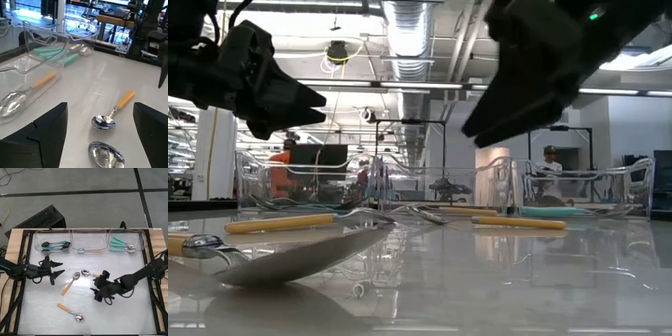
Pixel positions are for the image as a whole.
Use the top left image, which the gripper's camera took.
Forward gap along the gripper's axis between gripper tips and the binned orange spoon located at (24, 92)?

Approx. 215 mm.

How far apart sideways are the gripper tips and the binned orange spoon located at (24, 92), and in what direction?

146 mm to the left.

